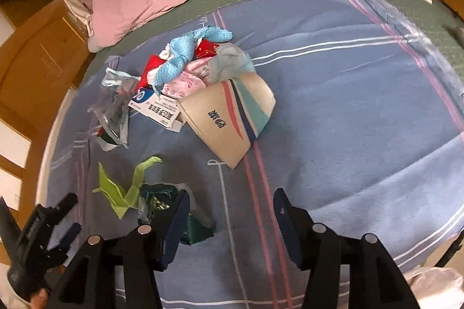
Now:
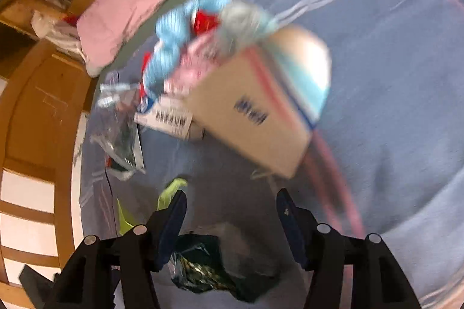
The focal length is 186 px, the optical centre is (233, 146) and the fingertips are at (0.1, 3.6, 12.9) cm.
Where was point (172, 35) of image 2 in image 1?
[180, 53]
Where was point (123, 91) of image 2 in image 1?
[124, 77]
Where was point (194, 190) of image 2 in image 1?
[166, 167]
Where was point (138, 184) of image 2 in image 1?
[118, 156]
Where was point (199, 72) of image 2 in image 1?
[190, 85]
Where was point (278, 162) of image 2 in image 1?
[227, 156]
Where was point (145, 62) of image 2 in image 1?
[150, 62]
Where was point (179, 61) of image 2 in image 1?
[179, 74]
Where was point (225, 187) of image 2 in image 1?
[189, 167]
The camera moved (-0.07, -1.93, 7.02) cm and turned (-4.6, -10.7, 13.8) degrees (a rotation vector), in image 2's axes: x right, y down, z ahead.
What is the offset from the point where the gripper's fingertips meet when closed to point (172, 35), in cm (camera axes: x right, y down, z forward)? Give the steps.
Same point in image 1: (180, 53)
Lens distortion: large, but it mostly cancels out here
With the camera's turn undone = (180, 53) rotated by (4.6, 10.7, -13.8) degrees = (192, 50)
Disparity in x = 192 - 172 = 20 px
Pixels from centre = 192 - 233 = -41 px
Depth = (focal length * move right - pixels from centre * move ahead) / disparity = (186 * (-0.07) - (-41) * 7.02) / 20 = (-13.02 - (-287.82)) / 20 = 274.8 / 20 = 13.7 cm
Right of the camera: about -5.5 cm
Down from the camera: about -9.9 cm
From the fingertips = (right, down, depth) - fingertips = (-5.5, -9.9, 13.7) - (0.1, 3.6, 12.9) = (-5.6, -13.5, 0.8) cm
Between the fingers? no
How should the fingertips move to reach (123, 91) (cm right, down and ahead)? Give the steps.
Same point in image 1: (124, 77)
Lens distortion: too large to triangulate
Estimated depth: about 25.2 cm
Right of the camera: about -17.7 cm
Down from the camera: about -8.9 cm
From the fingertips = (right, down, depth) - fingertips = (-17.7, -8.9, 25.2) - (0.1, 3.6, 12.9) = (-17.8, -12.5, 12.3) cm
Between the fingers? no
